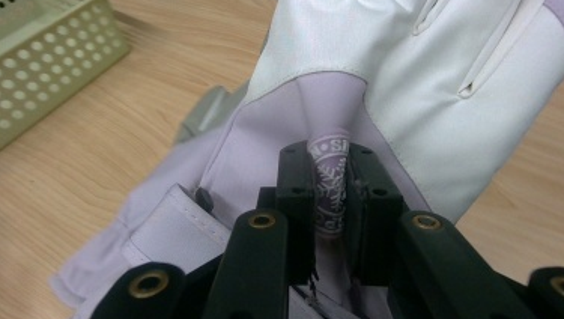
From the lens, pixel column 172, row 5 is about 48.6cm away.
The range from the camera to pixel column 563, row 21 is 11.0cm.
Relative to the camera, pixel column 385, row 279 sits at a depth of 7.9cm.
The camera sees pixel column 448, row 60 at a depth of 11.7cm.
